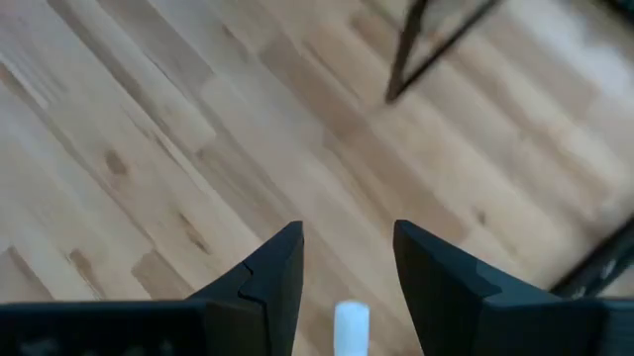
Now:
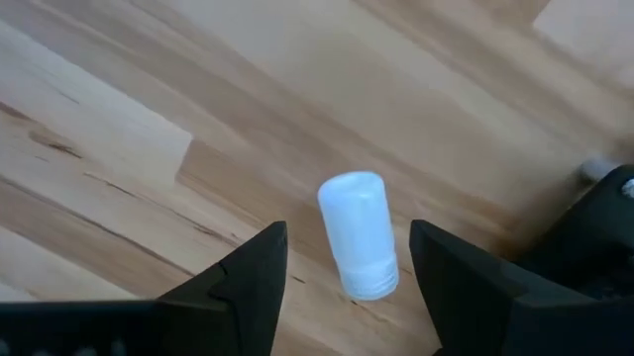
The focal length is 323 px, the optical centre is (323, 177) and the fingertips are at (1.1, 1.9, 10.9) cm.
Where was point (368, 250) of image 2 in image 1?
[354, 345]
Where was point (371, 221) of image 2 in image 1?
[360, 329]
